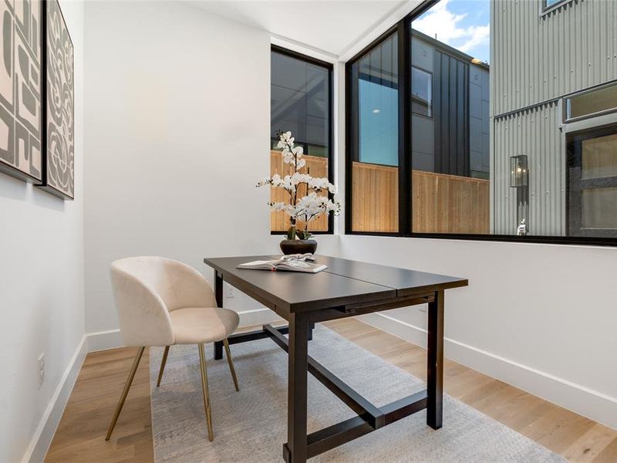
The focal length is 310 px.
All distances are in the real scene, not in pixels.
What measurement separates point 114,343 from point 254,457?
5.73 ft

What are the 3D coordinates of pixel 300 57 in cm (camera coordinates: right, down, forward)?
(-9, -197, 355)

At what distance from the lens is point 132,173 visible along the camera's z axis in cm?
254

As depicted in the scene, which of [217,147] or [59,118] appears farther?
[217,147]

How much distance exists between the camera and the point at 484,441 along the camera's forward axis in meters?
1.42

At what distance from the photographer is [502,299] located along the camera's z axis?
78.7 inches

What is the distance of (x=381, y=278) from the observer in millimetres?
1507

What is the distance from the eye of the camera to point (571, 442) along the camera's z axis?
141cm

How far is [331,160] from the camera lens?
3737 mm

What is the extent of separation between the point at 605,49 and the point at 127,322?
272 centimetres

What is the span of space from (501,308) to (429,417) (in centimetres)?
90

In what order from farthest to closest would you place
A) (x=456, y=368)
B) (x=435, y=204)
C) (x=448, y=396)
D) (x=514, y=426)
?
(x=435, y=204) > (x=456, y=368) > (x=448, y=396) > (x=514, y=426)

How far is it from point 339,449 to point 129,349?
6.20ft

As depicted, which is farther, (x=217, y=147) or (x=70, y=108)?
(x=217, y=147)

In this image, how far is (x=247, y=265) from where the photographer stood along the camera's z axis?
1.85 m

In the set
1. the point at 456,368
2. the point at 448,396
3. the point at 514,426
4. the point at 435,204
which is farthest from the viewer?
the point at 435,204

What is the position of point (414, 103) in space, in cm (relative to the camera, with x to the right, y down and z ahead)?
(97, -116, 285)

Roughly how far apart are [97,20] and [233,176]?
153 centimetres

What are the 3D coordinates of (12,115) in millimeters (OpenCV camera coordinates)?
(-948, -372, 1012)

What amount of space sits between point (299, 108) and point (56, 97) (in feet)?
7.78

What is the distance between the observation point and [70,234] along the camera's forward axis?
1.99m

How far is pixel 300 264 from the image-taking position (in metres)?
1.81

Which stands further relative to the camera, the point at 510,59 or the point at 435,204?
the point at 435,204
